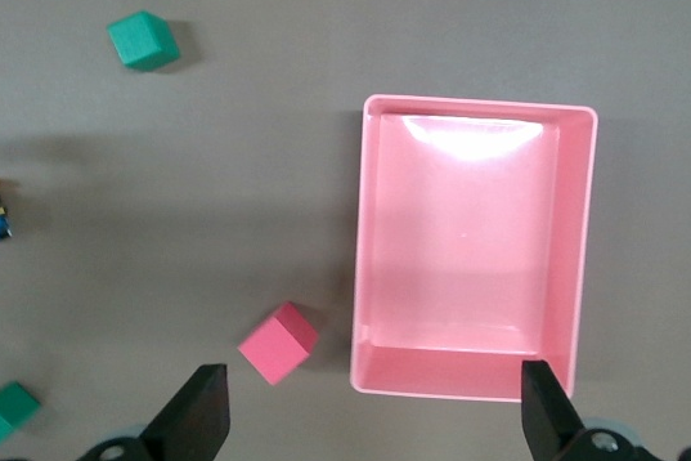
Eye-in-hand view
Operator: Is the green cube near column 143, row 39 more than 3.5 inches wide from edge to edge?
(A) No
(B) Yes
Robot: A
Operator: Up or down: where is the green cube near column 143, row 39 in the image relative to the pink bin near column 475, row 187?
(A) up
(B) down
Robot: A
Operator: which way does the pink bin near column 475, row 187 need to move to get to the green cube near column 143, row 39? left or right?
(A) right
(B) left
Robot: B
